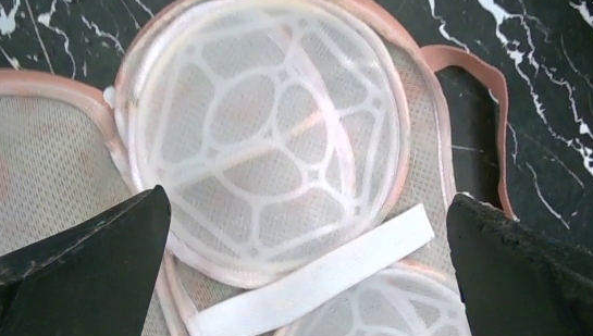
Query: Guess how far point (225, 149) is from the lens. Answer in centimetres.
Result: 24.6 cm
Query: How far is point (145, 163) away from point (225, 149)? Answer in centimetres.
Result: 4.4 cm
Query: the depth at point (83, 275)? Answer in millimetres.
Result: 98 mm
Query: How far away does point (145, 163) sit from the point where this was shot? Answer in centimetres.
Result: 21.7 cm
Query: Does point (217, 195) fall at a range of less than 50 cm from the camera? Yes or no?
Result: Yes
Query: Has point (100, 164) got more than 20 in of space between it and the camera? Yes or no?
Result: No
